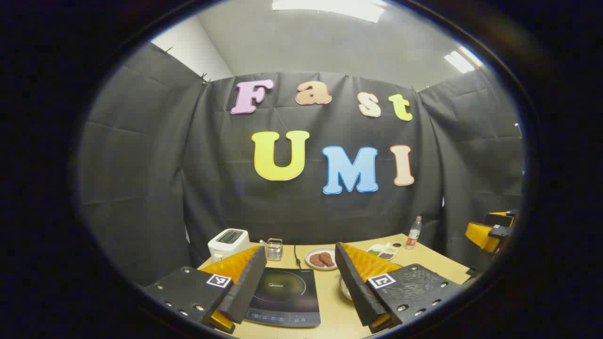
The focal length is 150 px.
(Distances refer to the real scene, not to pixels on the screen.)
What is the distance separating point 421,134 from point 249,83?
4.722ft

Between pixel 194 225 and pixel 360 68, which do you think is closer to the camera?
pixel 194 225

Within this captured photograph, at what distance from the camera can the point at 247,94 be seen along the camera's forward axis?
2.893 ft

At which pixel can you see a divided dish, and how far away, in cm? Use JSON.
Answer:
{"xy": [384, 252], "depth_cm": 62.0}

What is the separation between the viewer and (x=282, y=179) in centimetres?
85.8

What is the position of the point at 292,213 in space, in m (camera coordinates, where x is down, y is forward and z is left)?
(0.277, 0.855, 0.048)

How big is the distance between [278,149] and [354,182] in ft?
1.678

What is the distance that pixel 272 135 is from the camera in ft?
2.850

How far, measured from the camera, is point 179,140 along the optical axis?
694 mm

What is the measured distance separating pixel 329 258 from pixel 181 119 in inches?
50.45

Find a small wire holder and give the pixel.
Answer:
(274, 249)

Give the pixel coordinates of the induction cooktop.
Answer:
(286, 296)

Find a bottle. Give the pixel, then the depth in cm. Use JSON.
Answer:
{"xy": [414, 233], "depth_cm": 59.6}

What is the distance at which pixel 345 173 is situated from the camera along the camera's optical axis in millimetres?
877

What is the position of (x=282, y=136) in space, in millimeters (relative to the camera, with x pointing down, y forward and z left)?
(-244, 874, 109)

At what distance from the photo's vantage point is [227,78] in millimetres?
879

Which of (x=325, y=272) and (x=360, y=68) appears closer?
(x=325, y=272)

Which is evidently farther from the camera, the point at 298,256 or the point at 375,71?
the point at 375,71

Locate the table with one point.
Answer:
[431, 264]

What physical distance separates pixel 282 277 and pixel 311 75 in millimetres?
1374

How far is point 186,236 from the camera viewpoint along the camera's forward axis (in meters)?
0.718

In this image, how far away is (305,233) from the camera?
851 mm

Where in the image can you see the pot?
(345, 287)
